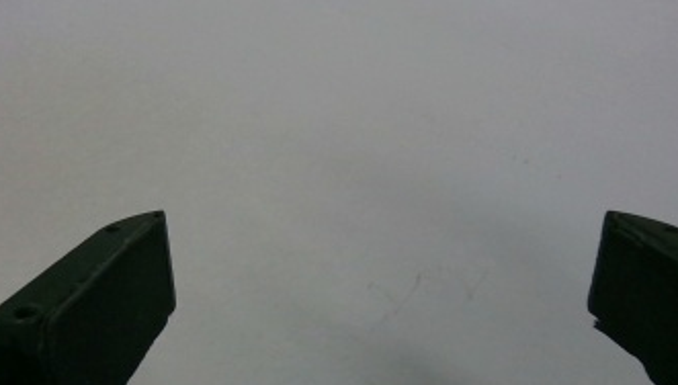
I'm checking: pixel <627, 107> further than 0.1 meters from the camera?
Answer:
yes
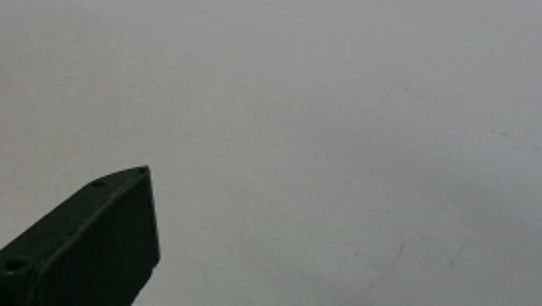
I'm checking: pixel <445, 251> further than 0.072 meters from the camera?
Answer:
yes
